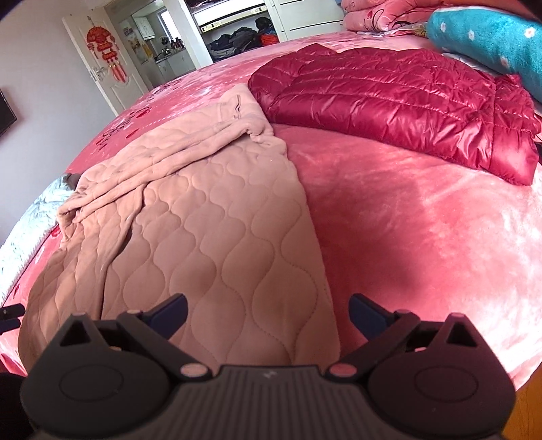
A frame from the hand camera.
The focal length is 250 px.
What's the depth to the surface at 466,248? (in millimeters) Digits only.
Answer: 148
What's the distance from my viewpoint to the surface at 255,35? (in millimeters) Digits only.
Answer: 1847
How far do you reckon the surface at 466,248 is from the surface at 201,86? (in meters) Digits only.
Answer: 0.86
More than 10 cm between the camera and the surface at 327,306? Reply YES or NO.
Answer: YES
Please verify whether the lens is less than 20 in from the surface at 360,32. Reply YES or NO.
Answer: NO
